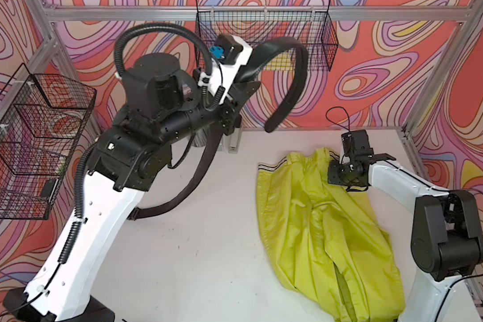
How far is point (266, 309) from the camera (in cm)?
82.7
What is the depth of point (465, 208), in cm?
53.0
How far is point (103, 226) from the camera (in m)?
0.395
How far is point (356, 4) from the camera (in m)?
0.930
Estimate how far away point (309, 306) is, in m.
0.821
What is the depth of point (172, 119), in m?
0.451
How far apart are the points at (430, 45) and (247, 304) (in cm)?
94.7
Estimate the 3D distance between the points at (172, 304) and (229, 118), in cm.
58.1
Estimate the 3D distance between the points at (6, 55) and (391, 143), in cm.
123.2
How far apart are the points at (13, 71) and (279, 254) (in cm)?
80.0
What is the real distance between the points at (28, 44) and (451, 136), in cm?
126.3
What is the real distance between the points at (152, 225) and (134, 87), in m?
0.664
